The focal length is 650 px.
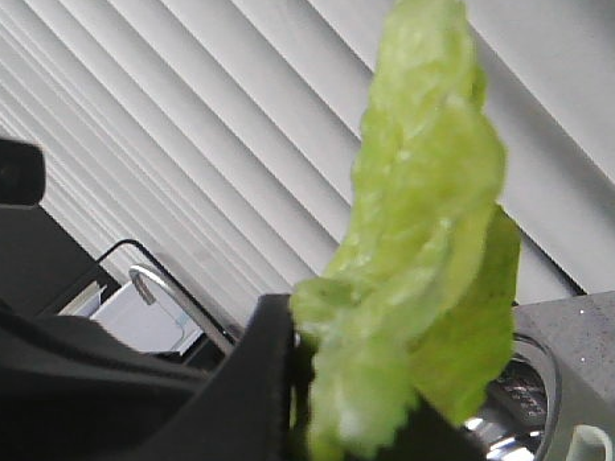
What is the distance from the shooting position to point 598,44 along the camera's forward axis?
517mm

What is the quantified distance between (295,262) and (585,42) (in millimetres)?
748

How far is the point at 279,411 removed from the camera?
0.081 m

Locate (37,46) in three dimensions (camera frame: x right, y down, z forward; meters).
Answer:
(-0.496, -0.339, 1.192)

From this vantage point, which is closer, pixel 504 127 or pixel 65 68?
pixel 504 127

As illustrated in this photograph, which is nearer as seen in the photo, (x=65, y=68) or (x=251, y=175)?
(x=251, y=175)

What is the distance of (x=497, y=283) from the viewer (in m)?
0.110

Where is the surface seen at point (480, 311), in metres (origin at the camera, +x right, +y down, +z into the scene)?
(0.028, 0.013, 0.109)

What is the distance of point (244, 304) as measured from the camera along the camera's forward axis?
1.500m

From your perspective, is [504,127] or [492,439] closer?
[492,439]

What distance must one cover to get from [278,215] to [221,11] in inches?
15.54

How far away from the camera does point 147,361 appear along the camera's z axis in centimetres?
16.7

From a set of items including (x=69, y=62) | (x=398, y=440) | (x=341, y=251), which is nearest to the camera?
(x=398, y=440)

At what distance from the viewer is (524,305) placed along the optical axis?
84.4cm

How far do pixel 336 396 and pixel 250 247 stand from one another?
1.189m

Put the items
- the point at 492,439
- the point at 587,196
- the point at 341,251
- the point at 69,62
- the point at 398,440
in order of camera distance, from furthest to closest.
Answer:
1. the point at 69,62
2. the point at 587,196
3. the point at 492,439
4. the point at 341,251
5. the point at 398,440

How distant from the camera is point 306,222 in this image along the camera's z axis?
1.069 metres

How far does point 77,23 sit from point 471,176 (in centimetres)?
107.8

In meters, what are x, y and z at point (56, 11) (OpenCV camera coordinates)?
(-0.409, -0.359, 1.052)

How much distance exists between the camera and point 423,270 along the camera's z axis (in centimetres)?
9.0

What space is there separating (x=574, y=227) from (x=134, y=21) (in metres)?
0.651

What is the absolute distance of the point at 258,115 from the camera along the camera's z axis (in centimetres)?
92.2

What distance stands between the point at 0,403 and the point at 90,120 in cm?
120.6
